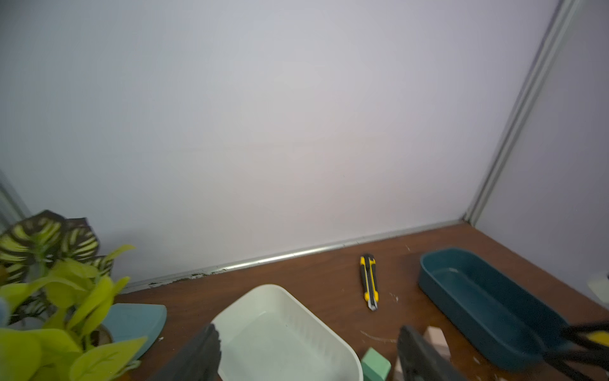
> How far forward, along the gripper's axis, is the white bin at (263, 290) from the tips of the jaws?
10.0 in
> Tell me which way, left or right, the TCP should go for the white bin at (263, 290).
left
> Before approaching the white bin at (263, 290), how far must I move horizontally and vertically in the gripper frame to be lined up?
3.3 in to the left and 9.8 in down
